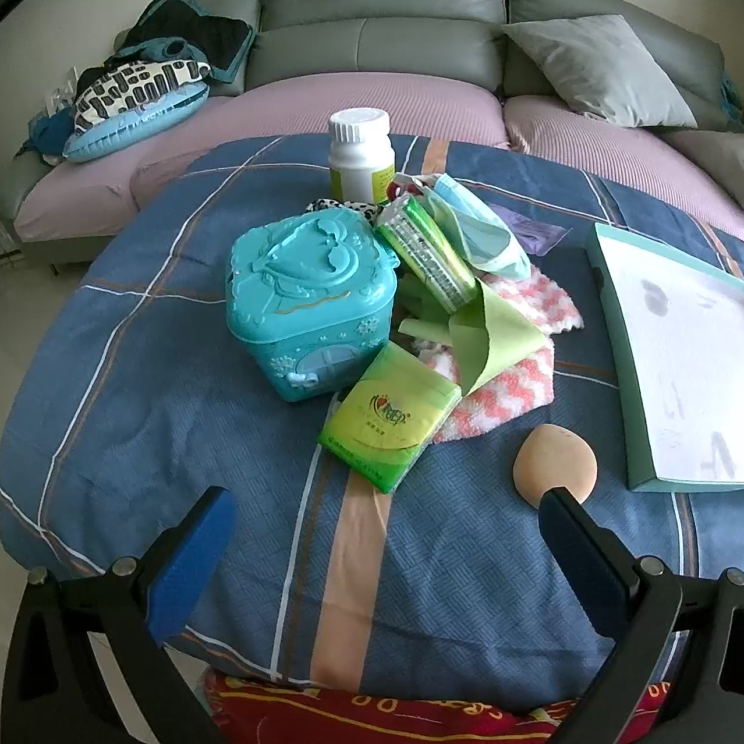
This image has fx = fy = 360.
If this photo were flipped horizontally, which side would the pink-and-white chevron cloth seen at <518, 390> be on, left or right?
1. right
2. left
2.

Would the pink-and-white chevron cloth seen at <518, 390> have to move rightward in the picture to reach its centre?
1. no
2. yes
1.

